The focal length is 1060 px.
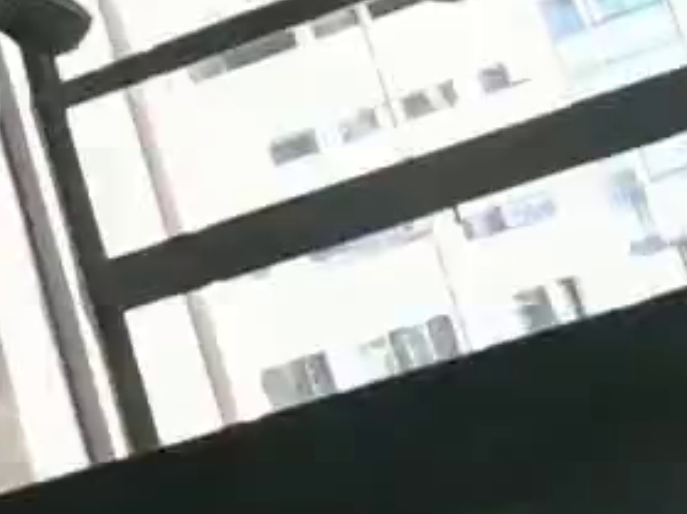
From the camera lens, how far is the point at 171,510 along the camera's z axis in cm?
34.1

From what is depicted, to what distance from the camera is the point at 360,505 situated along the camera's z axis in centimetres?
33.6

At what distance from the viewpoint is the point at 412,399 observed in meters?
0.34

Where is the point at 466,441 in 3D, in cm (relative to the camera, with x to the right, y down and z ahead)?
(3.7, 5.7, 33.4)

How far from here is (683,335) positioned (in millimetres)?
326

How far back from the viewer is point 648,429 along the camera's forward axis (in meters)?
0.33

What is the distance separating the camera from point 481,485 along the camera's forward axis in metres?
0.33

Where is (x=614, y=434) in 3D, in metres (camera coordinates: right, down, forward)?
(0.080, 0.053, 0.329)

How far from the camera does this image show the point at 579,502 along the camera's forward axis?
32.9 centimetres

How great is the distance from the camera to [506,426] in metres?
0.33

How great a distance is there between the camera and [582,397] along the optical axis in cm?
33.0

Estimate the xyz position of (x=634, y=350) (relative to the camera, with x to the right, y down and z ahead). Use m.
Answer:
(0.086, 0.028, 0.328)
